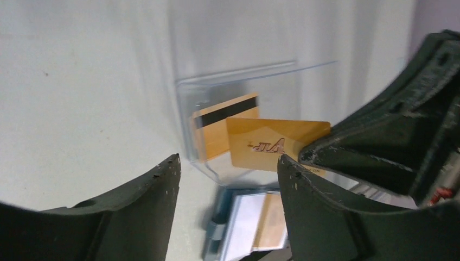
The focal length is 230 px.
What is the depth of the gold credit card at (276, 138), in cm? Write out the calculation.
Real size ≈ 4.6 cm
Endpoints: (275, 171), (278, 119)
Size in pixels = √((278 − 275)² + (171 − 119)²) = 52 px
Depth = focal length × real size / size in pixels = 230 × 4.6 / 52 = 20.3 cm
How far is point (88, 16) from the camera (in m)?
0.183
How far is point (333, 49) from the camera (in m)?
0.386
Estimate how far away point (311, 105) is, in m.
0.378
